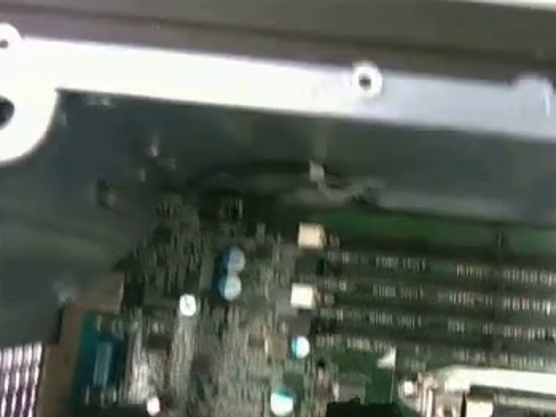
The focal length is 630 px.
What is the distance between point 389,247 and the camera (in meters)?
0.231

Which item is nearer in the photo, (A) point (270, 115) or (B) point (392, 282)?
(A) point (270, 115)

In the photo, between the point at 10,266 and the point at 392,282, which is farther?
the point at 392,282

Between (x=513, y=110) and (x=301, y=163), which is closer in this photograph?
(x=513, y=110)

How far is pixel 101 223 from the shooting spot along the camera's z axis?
0.156 m

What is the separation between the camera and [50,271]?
14.7 cm

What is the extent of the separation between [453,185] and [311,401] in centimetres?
9.4

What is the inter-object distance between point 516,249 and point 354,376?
76 mm

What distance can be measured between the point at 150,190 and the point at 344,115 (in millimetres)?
112

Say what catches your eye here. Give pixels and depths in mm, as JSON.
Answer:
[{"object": "case wall", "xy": [343, 38], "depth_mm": 86}]

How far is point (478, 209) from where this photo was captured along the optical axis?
0.222 metres

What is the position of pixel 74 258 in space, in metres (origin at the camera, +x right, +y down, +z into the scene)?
(-0.048, 0.012, 0.153)

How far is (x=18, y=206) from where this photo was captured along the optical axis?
0.112m

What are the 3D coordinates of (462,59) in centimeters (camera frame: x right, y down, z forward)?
(2.6, -2.1, 8.5)

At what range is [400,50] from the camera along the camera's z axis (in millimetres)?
86

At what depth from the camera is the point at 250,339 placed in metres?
0.232

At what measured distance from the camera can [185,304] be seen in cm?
23.3

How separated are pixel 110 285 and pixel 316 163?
8.1cm
